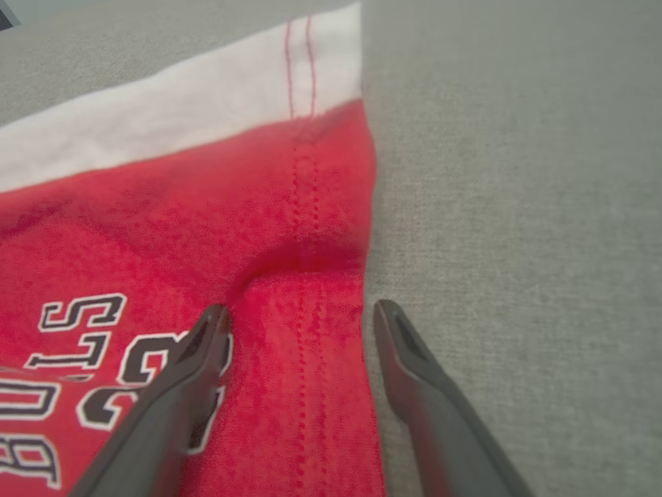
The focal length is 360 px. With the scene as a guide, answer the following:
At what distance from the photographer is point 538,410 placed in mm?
85

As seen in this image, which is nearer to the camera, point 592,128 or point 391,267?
point 391,267

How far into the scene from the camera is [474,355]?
0.303 feet

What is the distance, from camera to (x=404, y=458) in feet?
0.269

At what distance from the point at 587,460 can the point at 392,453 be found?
4.2 cm

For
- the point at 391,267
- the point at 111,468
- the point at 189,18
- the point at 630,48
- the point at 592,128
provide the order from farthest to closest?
1. the point at 189,18
2. the point at 630,48
3. the point at 592,128
4. the point at 391,267
5. the point at 111,468

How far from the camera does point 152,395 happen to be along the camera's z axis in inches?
2.68

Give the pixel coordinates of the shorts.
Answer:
(120, 229)

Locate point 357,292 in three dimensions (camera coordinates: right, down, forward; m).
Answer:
(0.007, 0.013, 0.102)

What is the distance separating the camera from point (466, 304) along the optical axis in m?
0.099

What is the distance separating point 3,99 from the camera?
8.51 inches

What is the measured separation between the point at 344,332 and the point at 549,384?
5.0cm

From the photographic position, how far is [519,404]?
0.086m

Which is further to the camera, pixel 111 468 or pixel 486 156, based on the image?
pixel 486 156

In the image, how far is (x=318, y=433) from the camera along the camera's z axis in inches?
3.16

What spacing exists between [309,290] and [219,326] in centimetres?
2.6

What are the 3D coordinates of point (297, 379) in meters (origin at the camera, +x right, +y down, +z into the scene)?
(-0.008, 0.032, 0.086)

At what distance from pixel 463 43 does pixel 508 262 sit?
110 millimetres
